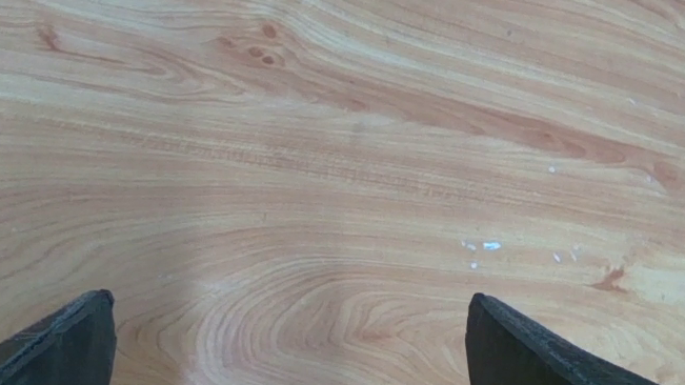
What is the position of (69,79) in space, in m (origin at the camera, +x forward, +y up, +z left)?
(0.210, 0.035, 0.086)

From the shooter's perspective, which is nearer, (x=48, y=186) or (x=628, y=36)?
(x=48, y=186)

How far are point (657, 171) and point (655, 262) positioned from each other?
47 millimetres

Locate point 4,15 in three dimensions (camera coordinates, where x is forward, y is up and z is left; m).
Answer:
(0.203, 0.054, 0.103)

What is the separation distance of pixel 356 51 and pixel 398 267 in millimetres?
86

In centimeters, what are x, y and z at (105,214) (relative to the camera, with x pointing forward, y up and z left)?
(20.7, -0.7, 7.4)

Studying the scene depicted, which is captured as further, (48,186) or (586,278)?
(586,278)

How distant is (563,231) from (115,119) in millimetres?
202

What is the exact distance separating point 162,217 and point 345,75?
3.69 inches

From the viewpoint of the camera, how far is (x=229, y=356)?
21.9cm

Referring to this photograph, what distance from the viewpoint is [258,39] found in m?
0.249

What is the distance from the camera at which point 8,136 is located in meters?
0.197

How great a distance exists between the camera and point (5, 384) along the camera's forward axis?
0.088 m

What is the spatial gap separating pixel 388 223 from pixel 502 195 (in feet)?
0.204

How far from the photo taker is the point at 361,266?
253 mm

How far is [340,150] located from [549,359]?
0.162 m

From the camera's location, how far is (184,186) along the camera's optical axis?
8.78 inches

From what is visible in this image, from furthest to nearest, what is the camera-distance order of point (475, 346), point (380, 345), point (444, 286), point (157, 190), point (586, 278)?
point (586, 278)
point (444, 286)
point (380, 345)
point (157, 190)
point (475, 346)

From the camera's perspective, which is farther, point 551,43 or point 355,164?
point 551,43

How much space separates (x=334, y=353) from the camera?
23.9 centimetres

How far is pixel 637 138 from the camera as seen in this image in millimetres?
355

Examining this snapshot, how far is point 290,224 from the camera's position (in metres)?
0.241

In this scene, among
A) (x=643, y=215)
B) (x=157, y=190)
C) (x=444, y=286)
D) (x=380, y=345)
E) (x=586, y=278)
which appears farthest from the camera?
(x=643, y=215)
